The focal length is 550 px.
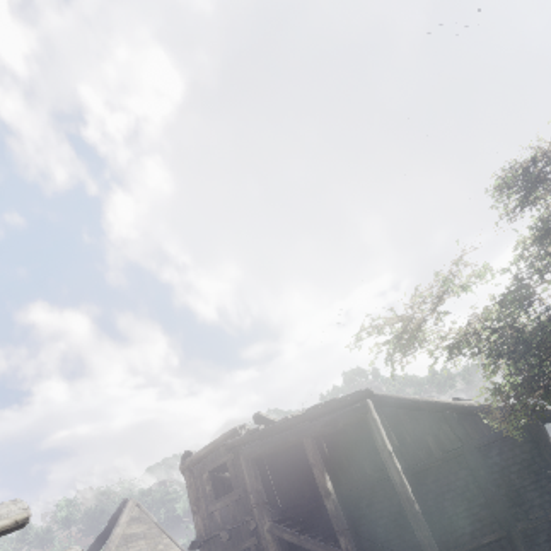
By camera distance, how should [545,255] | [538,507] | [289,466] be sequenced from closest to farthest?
[545,255]
[538,507]
[289,466]

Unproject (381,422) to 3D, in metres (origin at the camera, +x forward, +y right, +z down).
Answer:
(19.50, 3.94, 5.56)

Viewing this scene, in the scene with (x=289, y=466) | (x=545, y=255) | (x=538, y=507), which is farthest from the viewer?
(x=289, y=466)

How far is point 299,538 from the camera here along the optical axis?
657 inches

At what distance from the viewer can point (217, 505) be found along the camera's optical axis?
17902mm

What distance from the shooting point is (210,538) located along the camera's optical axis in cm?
1735

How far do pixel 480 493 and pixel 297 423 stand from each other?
6.65 metres

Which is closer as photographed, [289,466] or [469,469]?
[469,469]

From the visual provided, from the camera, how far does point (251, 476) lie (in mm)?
17820

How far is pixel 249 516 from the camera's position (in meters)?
17.5

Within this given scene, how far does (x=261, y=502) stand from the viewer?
17410 mm

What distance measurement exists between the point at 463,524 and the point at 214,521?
833cm

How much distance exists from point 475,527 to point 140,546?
14.0m

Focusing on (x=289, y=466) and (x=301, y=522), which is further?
(x=289, y=466)

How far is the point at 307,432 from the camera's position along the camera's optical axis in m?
17.9

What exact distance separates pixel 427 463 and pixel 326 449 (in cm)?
363

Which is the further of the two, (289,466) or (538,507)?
(289,466)

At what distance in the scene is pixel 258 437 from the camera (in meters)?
18.2

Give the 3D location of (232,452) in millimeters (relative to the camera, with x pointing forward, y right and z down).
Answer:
(18505, -1404, 6288)

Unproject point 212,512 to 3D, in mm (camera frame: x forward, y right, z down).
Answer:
(17880, -2052, 8104)

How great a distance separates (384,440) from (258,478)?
439 cm

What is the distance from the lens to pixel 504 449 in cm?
1813

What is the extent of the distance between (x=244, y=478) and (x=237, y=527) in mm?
1564
